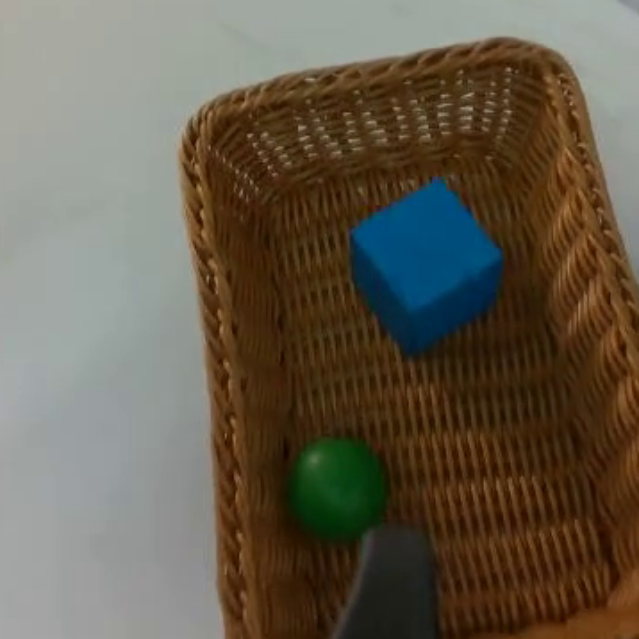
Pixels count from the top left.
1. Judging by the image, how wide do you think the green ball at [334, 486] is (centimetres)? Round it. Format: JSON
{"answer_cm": 4}
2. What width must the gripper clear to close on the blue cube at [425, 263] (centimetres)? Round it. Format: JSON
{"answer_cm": 6}
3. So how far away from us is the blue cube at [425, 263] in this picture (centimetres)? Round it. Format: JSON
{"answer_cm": 47}
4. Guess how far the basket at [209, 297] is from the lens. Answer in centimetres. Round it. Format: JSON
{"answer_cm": 48}
